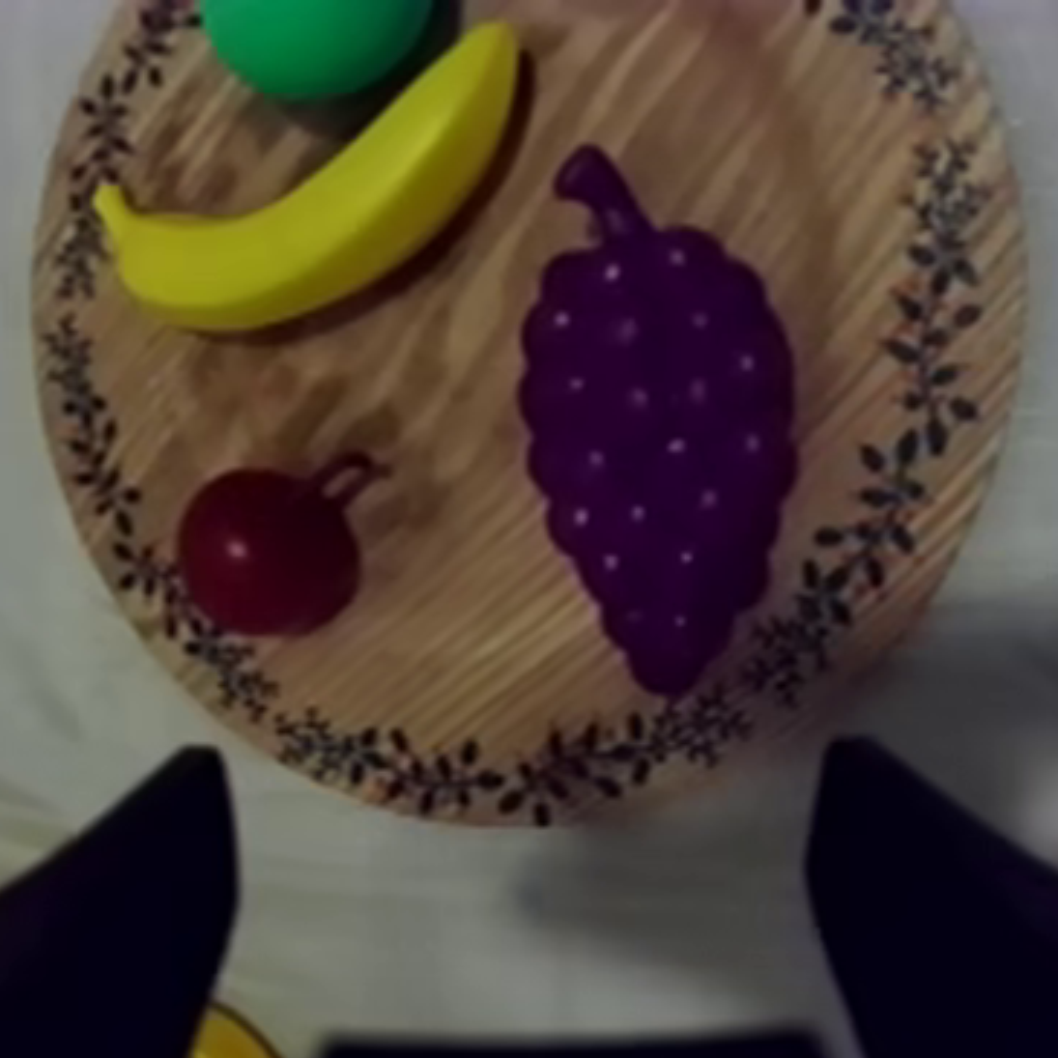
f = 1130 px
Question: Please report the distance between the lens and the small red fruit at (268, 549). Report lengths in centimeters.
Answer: About 32.1 cm

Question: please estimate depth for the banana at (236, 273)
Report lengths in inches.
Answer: About 12.4 in

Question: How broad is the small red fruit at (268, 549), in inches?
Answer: About 2.2 in

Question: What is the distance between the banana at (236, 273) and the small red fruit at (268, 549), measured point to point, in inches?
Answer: About 3.2 in

